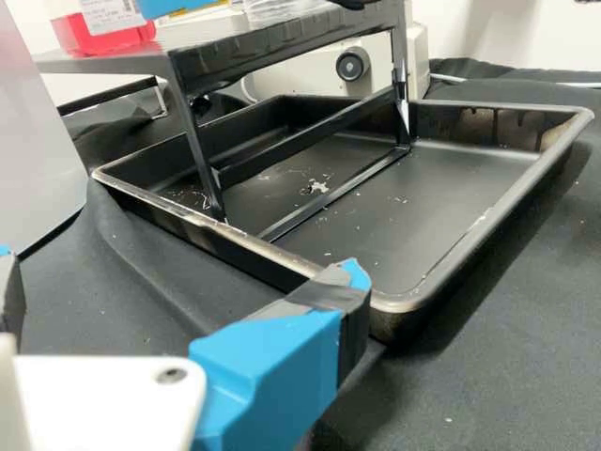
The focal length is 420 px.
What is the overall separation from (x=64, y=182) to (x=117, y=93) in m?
0.394

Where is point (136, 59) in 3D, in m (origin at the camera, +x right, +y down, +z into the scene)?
(-0.105, -0.109, 0.277)

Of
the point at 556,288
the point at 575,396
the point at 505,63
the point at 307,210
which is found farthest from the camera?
the point at 505,63

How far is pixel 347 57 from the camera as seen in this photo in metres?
0.544

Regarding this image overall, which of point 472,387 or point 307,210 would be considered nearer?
point 472,387

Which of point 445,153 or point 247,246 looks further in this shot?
point 445,153

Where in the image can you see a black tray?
(489,236)

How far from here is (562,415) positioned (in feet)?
0.595

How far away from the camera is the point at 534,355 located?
0.209 meters

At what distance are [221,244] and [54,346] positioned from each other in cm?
12.5

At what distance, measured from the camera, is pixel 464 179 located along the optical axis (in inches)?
14.60

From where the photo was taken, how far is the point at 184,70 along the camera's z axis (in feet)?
0.826

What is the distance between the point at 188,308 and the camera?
25.3 cm

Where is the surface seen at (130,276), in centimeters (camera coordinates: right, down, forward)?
(-12.3, 3.7, 31.1)

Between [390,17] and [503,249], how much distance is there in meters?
0.226

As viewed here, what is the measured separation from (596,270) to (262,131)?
41.6 centimetres

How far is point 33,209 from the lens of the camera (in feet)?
1.321

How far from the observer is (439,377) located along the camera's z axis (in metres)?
0.207
